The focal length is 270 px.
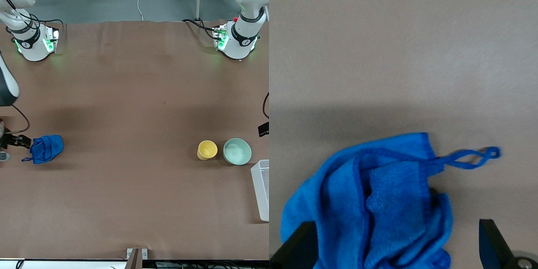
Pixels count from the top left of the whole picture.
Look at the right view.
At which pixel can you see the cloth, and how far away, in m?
(376,220), 0.188 m

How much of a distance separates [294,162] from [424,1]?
0.161 metres

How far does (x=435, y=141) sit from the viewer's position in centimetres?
21.2

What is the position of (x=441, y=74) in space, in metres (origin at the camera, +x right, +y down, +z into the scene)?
(0.029, -0.046, 0.204)

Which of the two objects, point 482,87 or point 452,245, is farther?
point 452,245

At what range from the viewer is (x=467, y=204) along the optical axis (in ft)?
0.714

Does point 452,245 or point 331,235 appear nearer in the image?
point 331,235

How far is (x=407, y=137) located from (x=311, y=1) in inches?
4.89

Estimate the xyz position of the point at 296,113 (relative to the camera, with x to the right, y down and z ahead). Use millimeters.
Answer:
(-84, -17, 218)

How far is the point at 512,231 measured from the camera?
21.8 centimetres

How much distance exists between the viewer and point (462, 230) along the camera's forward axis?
0.221 metres

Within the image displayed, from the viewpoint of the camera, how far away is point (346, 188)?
0.190 meters

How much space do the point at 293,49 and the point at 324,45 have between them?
24mm

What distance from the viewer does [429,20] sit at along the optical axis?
0.199 metres

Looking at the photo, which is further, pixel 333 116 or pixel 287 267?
pixel 333 116

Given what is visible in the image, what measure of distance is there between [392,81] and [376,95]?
1.6cm

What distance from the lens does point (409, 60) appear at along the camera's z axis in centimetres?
20.5

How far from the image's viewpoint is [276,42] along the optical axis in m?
0.211
